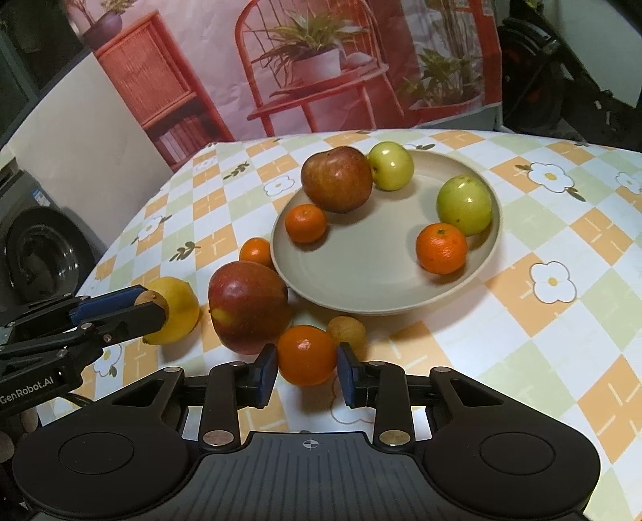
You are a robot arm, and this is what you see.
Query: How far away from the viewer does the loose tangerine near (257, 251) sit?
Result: I'd estimate 256 mm.
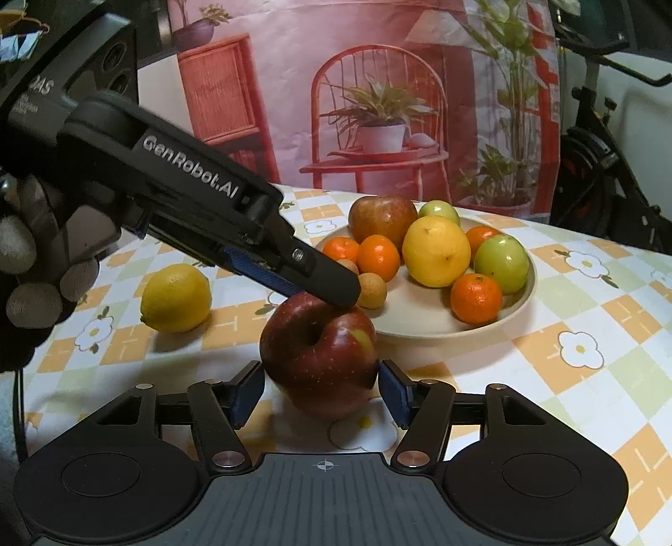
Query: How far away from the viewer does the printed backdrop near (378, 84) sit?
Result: I'd estimate 728 mm.
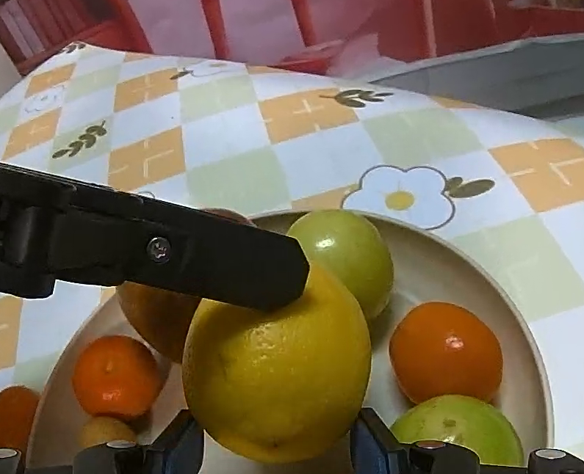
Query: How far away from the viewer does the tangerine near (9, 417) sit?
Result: I'd estimate 204 mm.
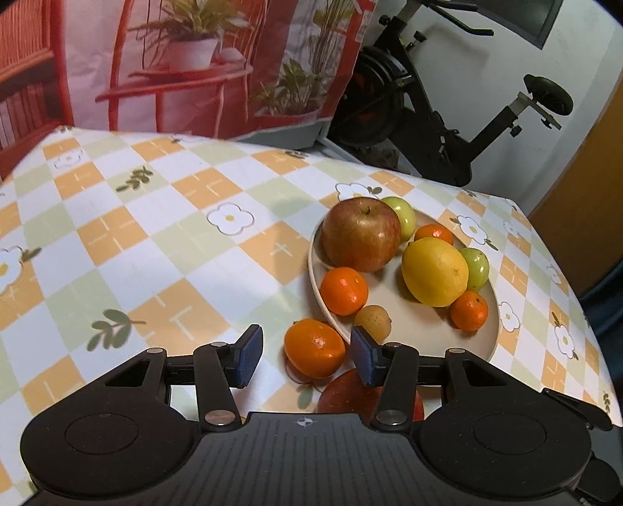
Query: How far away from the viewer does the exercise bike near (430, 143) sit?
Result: I'd estimate 1057 mm.
